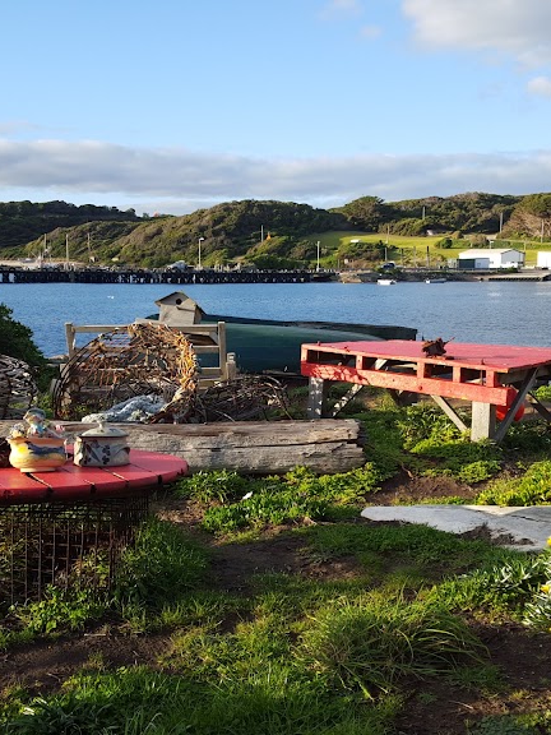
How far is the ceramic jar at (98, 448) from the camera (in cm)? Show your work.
Opposite edges: (73, 446), (130, 447)
Real size ≈ 33.6 cm
Apparent size = √((130 − 73)² + (447 − 446)²) = 57 px
Focal length ≈ 840 px
Distance = focal length × real size ÷ apparent size = 840 × 33.6 ÷ 57 = 495.2 cm
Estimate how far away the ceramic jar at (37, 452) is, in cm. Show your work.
Opposite edges: (8, 456), (67, 456)
Real size ≈ 33.5 cm
Apparent size = 67 − 8 = 59 px
Distance = focal length × real size ÷ apparent size = 840 × 33.5 ÷ 59 = 476.9 cm
